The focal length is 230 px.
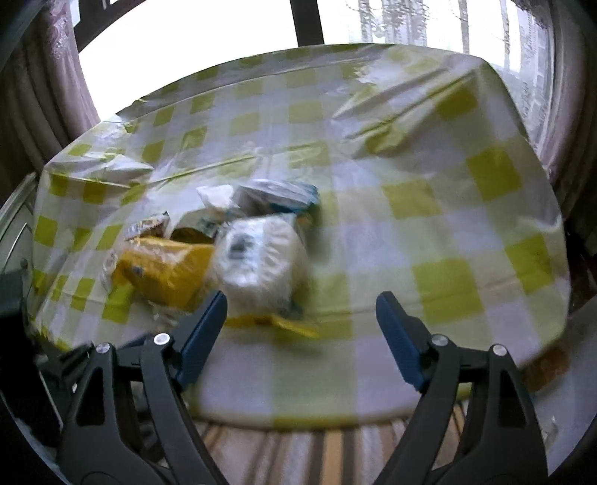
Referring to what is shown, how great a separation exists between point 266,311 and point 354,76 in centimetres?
43.3

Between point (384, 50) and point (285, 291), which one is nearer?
point (285, 291)

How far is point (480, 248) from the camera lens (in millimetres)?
170

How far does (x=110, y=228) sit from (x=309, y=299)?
1.204ft

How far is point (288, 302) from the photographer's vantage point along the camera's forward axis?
0.156 metres

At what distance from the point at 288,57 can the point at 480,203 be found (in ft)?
1.573

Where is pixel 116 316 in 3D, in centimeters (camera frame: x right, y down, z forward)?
(-20.7, 9.3, 18.1)

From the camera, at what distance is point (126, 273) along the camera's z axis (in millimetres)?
179

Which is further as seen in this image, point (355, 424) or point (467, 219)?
point (467, 219)

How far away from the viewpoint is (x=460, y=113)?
0.201m

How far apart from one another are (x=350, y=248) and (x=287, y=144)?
0.689 feet

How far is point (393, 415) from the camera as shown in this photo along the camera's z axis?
4.07 inches

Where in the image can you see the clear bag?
(261, 257)

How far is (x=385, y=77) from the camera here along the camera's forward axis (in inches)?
12.03

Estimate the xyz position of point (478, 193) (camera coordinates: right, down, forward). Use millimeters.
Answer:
(193, -43, 195)

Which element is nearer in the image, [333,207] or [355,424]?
[355,424]

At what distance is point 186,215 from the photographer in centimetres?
25.2

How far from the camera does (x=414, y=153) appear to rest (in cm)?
24.7

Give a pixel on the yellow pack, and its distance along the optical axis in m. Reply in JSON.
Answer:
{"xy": [163, 269], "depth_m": 0.163}
